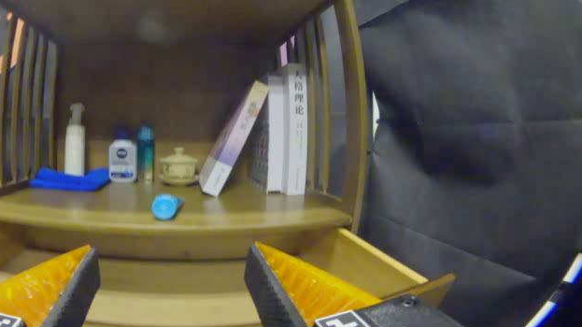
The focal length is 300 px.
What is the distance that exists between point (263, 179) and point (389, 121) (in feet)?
2.271

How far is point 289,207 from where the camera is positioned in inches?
18.48

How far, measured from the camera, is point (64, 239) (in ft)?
1.189

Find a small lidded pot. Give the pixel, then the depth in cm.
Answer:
(179,165), 57.5 cm

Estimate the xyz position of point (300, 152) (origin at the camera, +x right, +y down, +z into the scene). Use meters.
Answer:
(0.018, -0.022, 0.556)

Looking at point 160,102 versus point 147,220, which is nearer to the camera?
point 147,220

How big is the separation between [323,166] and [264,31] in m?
0.343

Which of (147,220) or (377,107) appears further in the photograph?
(377,107)

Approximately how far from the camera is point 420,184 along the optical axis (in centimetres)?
91.4

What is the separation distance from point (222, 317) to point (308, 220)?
0.586ft

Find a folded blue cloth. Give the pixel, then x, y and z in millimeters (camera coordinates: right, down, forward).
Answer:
(67, 181), at (-398, 50, 438)

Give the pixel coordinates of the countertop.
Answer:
[226, 213]

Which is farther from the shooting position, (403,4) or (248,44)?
(403,4)

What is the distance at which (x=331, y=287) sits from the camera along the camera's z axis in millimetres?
113

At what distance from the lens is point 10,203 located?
293 millimetres

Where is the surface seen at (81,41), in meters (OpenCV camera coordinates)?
(-0.451, -0.318, 0.500)

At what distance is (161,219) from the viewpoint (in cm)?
35.9

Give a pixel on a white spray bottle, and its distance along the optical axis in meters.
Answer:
(75, 139), 0.512 meters

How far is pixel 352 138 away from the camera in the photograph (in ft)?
1.392

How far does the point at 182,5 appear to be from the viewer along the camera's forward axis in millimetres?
422

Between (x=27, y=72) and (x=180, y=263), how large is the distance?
501 mm
